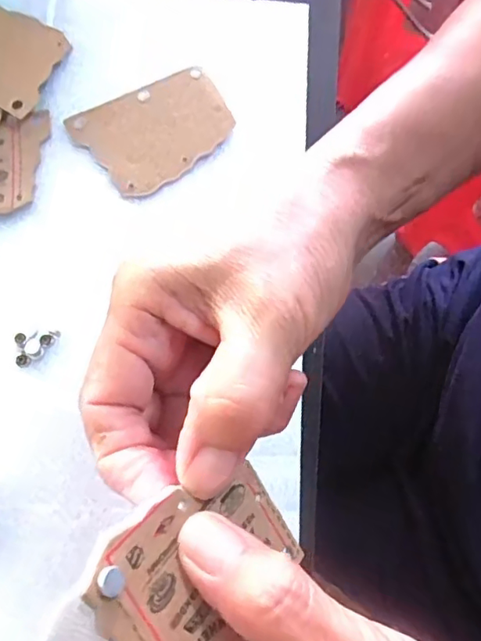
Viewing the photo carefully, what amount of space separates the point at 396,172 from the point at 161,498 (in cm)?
15.3

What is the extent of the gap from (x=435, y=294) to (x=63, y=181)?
290mm

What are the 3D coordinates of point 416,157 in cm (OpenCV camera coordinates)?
(7.2, -6.6, 21.9)

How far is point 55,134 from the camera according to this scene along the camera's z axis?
0.936 feet

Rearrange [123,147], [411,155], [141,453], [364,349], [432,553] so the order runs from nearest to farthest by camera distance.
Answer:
[141,453]
[411,155]
[123,147]
[432,553]
[364,349]

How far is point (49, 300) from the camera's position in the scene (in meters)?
0.259

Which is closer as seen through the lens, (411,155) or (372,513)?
(411,155)

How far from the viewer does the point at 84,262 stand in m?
0.264

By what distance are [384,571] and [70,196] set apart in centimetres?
30.8

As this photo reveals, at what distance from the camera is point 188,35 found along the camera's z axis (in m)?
0.299

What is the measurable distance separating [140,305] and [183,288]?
1.4cm

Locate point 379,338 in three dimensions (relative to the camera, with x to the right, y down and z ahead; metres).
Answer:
(0.108, 0.014, 0.410)

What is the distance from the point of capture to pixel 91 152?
281mm

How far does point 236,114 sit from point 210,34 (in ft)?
0.170

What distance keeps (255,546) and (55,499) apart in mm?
122

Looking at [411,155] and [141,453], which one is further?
[411,155]

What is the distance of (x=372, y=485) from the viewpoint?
0.390m

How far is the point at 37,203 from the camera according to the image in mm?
274

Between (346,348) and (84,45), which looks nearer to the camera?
(84,45)

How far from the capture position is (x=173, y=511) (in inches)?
5.96

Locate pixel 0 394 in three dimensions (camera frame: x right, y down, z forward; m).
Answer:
(-0.109, 0.034, 0.251)

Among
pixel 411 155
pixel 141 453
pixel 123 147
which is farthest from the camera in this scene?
pixel 123 147

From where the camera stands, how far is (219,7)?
0.306 metres
